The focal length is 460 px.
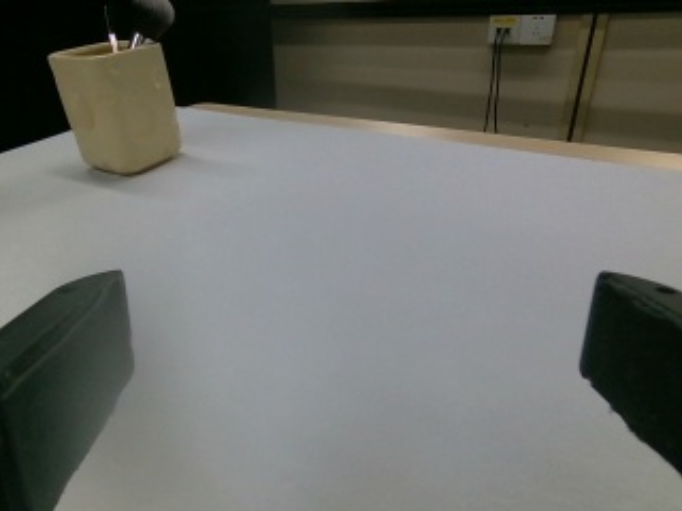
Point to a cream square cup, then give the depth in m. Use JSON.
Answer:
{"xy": [118, 103], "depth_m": 0.394}

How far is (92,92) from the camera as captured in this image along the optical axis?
15.15 inches

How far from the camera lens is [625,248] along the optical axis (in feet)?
0.93

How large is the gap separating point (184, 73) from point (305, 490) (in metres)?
1.17

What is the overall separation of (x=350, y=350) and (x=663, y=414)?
15.3 cm

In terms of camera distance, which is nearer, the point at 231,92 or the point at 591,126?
the point at 231,92

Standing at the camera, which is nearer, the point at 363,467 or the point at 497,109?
the point at 363,467

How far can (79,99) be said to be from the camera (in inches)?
15.64

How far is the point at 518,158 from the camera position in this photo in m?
0.41

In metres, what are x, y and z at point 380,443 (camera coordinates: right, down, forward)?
(0.015, 0.072, 0.178)

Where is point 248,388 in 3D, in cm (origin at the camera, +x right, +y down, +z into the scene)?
(-4.1, 5.9, 20.4)

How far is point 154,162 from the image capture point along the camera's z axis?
1.452ft

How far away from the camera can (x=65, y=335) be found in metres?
0.07

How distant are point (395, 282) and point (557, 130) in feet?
4.47

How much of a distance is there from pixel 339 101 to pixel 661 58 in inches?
37.77

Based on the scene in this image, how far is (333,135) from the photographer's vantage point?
0.50m

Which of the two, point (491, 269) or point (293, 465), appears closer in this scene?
point (293, 465)

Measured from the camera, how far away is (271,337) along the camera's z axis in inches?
9.08
